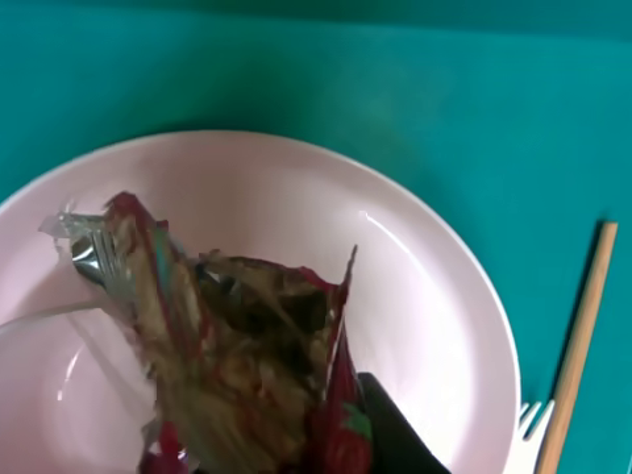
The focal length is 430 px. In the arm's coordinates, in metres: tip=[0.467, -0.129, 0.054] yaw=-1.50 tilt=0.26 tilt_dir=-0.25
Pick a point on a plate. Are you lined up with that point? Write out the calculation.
Plate: at (431, 303)
Going straight down, the gripper lands at: (311, 303)
Gap right in the image ≈ 0.037 m
Gap up in the image ≈ 0.004 m
Image right, in the arm's axes = (cos(yaw), sin(yaw)) = (cos(-1.50), sin(-1.50)) = (0.071, -0.997)
Image up, in the arm's axes = (-sin(yaw), cos(yaw)) = (0.997, 0.071)
Move = gap right · image right + gap up · image up = 0.037 · (0.071, -0.997) + 0.004 · (0.997, 0.071) = (0.007, -0.037) m
Target = tip + move = (0.467, -0.129) + (0.007, -0.037) = (0.474, -0.166) m
Length of the move = √(0.007² + (-0.037)²) = 0.038 m
Lined up (within 0.02 m)? 0.038 ≥ 0.02, so no
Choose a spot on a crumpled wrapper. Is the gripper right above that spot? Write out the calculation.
Crumpled wrapper: at (235, 344)
Going straight down, the gripper lands at: (311, 303)
Gap right in the image ≈ -0.017 m
Gap up in the image ≈ 0.019 m (measured parallel to the ground, though from here the point appears below the landing spot)
Image right, in the arm's axes = (cos(yaw), sin(yaw)) = (cos(-1.50), sin(-1.50)) = (0.071, -0.997)
Image up, in the arm's axes = (-sin(yaw), cos(yaw)) = (0.997, 0.071)
Move = gap right · image right + gap up · image up = -0.017 · (0.071, -0.997) + 0.019 · (0.997, 0.071) = (0.018, 0.018) m
Target = tip + move = (0.467, -0.129) + (0.018, 0.018) = (0.485, -0.111) m
Length of the move = √(0.018² + 0.018²) = 0.025 m
Lined up (within 0.02 m)? 0.025 ≥ 0.02, so no
